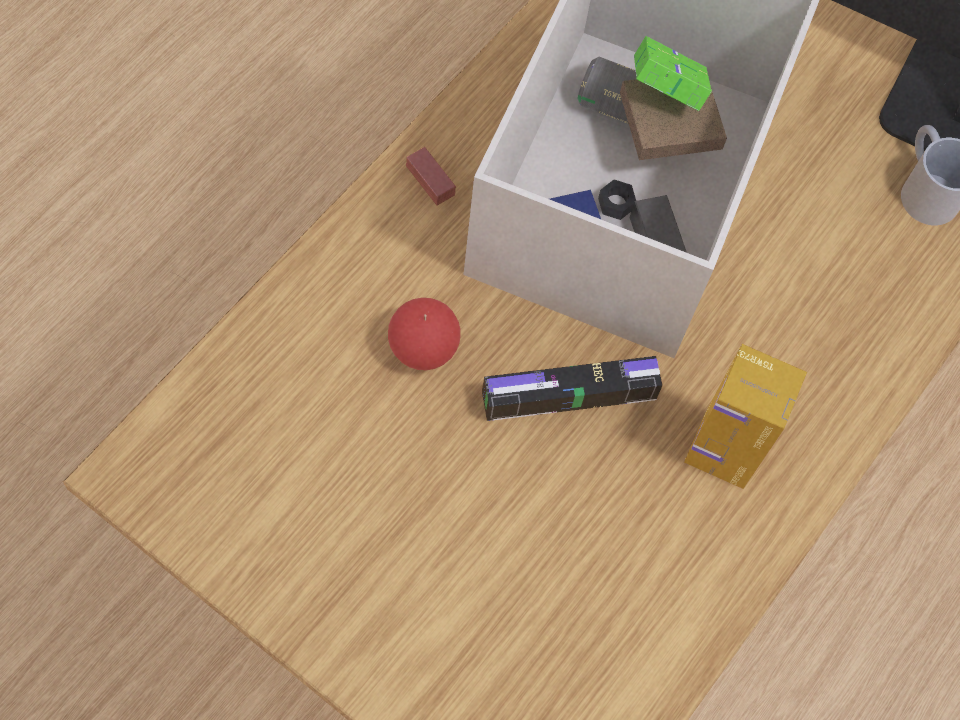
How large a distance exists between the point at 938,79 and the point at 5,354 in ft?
5.106

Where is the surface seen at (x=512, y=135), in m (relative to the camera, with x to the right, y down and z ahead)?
(0.035, -0.243, 1.628)

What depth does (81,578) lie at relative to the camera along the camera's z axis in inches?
93.77

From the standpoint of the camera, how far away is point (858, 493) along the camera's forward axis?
2.519m

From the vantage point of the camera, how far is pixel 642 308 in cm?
163.4

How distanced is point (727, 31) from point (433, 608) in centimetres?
75.6

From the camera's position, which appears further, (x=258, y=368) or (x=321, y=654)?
(x=258, y=368)

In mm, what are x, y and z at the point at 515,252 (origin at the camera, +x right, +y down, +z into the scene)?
(39, -117, 1638)

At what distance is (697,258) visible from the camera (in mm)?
1510

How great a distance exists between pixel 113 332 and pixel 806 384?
1311 mm

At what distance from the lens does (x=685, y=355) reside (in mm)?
1709

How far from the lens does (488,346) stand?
1699mm

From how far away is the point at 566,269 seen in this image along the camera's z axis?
162.5 centimetres

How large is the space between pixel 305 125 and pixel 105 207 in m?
0.389

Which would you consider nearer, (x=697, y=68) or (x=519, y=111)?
(x=519, y=111)

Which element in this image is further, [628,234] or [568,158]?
[568,158]

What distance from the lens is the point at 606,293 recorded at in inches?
64.44

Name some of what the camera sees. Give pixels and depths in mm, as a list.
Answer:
- box (571,388): 1637 mm
